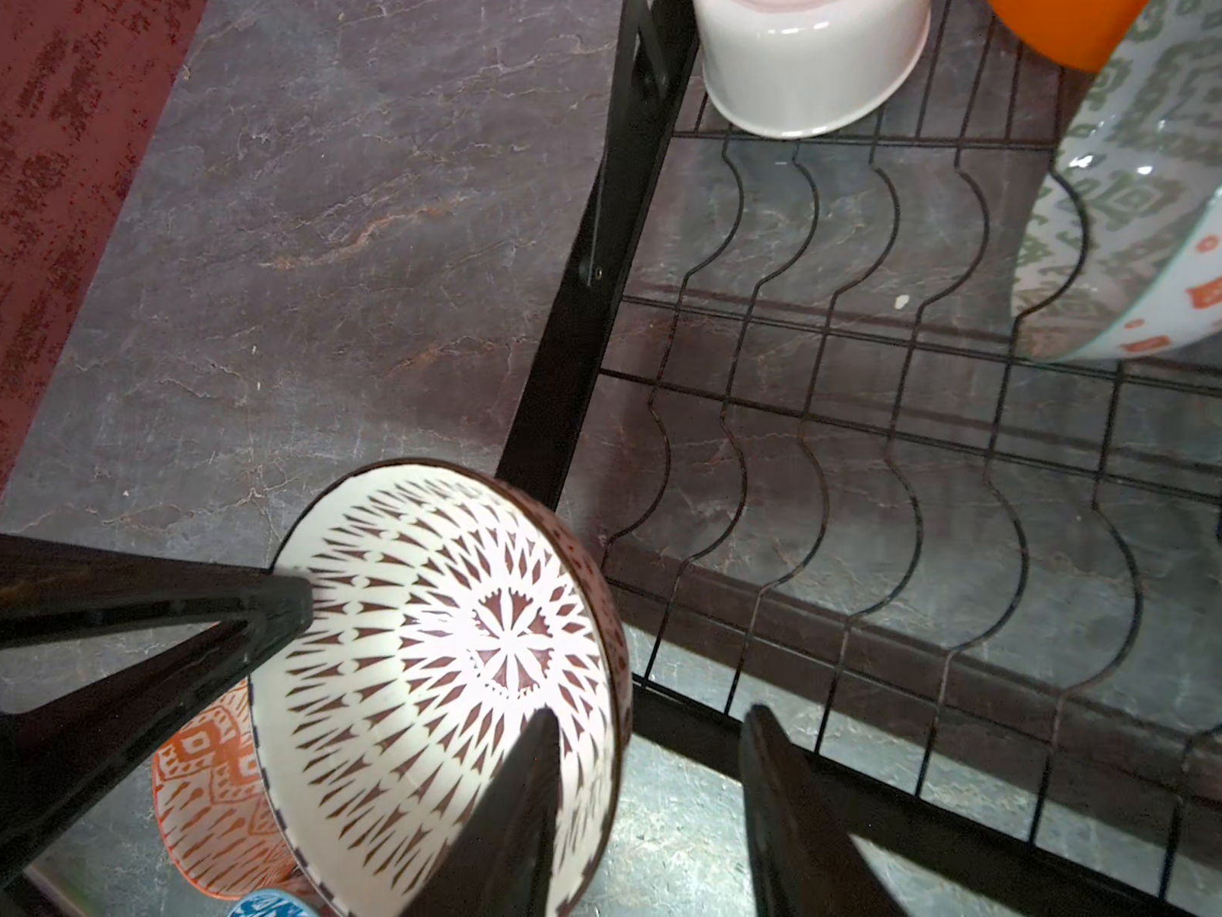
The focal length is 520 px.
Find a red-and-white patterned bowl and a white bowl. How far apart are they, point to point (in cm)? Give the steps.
Red-and-white patterned bowl: pixel (465, 628), depth ≈ 16.5 cm
White bowl: pixel (801, 62), depth ≈ 21.8 cm
Gap across the image ≈ 24.1 cm
Depth gap = 21.8 − 16.5 = 5.3 cm
Total distance = √(gap across the image² + depth gap²) = √(24.1² + 5.3²) = 24.7 cm
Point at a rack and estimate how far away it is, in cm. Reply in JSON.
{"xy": [1030, 578], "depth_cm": 20.7}
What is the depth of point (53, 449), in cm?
42.8
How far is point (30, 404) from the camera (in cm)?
47.5
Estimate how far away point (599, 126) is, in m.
0.32
